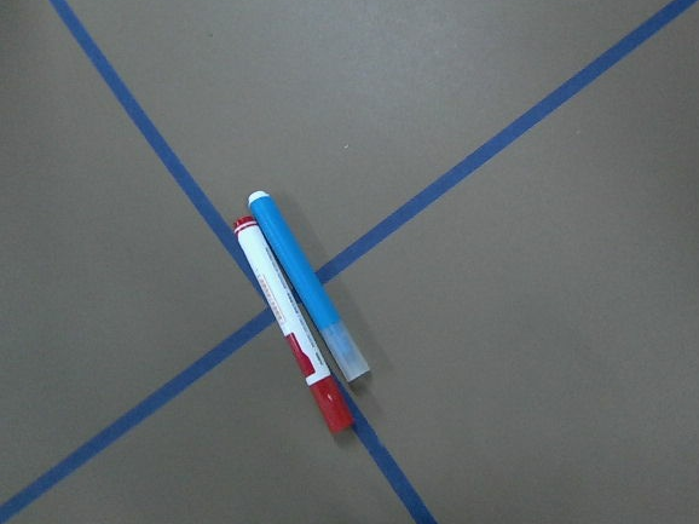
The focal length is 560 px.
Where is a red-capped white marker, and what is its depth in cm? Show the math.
Position in the image: (278, 294)
Endpoints: (241, 218), (344, 429)
Span in the image = √((344 - 241)² + (429 - 218)²) = 235 px
Real span ≈ 14.2 cm
Distance = focal length · real span / span in the image = 560 · 14.2 / 235 = 33.8 cm
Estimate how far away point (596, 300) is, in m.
0.331
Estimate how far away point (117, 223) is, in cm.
37.3
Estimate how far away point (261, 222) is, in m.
0.349
